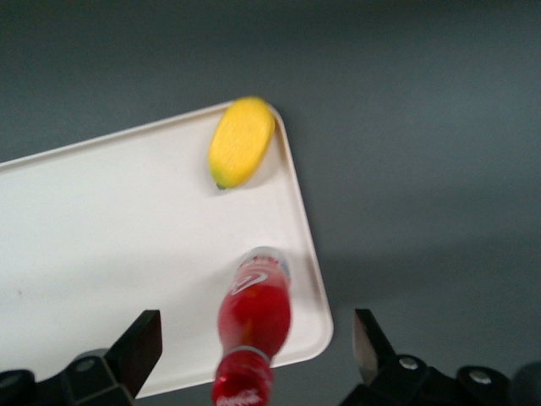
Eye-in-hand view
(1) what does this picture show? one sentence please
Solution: a yellow fruit and a red bottle on a white tray, with dark gripper fingers at the bottom of the view.
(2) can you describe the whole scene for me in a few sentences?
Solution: a white tray with rounded corners and a raised rim sits on a plain dark grey surface. a yellow fruit lies near its top right corner, and a red bottle is at the bottom right, partly cut off by the edge of the photo. two black gripper fingers come in from the bottom left and bottom right.
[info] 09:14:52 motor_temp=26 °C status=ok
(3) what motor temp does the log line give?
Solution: it gives 26 °c.
(4) the depth at the point at x=300, y=122, in mm?
Solution: approx. 314 mm
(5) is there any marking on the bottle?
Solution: yeah, it has white lettering and markings on red.
